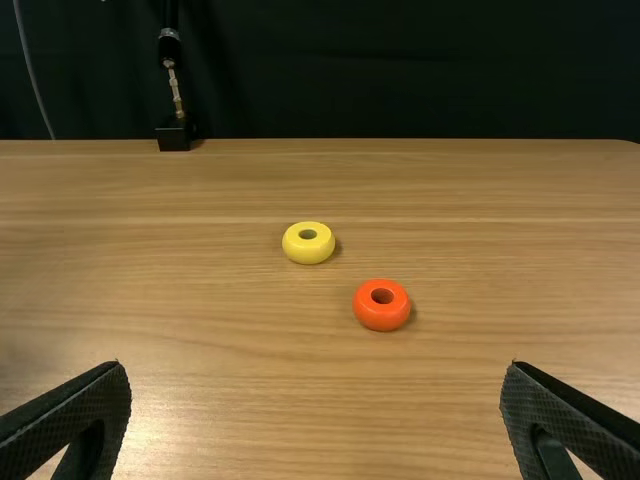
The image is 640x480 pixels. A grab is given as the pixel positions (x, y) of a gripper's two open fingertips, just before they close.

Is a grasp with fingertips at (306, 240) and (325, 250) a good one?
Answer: No

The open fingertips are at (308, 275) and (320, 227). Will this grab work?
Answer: Yes

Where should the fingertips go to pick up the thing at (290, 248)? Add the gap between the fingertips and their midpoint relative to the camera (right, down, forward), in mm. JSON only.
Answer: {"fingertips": [[271, 250], [344, 248]], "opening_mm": 69, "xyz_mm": [-5, 7, 367]}

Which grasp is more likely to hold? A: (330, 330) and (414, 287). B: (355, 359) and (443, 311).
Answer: A

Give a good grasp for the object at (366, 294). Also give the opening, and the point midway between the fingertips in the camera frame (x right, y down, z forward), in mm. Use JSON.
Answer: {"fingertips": [[339, 306], [422, 318]], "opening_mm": 64, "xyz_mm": [52, 55, 301]}

